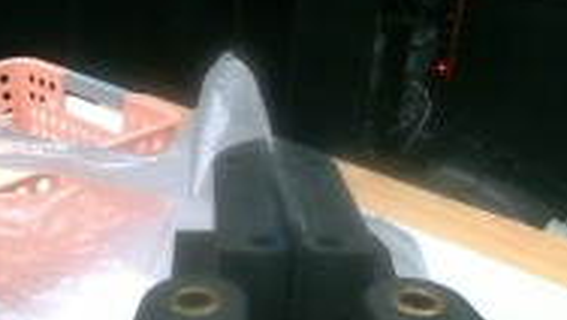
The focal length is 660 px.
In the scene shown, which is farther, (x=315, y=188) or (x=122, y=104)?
(x=122, y=104)

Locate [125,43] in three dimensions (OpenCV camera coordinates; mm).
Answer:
(-347, -253, 1409)

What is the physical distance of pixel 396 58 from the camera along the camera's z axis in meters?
1.933

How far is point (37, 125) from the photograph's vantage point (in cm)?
55.8

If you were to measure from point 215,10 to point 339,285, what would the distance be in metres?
1.485

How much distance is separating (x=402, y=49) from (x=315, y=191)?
1890 millimetres

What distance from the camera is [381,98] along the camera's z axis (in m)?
1.944

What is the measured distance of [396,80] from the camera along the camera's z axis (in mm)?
1956

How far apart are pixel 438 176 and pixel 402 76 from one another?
1.008ft

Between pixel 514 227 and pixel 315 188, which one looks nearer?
pixel 315 188

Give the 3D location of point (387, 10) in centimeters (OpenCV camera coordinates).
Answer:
(28.5, -41.8, 189.0)

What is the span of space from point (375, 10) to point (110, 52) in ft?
2.267

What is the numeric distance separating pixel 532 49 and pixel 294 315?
189.1 cm

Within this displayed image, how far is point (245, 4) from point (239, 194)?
1.536m

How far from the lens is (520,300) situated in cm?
41.2

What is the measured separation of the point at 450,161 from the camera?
2.047m

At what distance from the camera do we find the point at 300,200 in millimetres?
96

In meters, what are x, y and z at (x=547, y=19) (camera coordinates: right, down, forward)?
(0.675, -0.361, 1.778)

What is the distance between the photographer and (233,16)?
5.124ft

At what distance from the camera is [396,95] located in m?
1.972
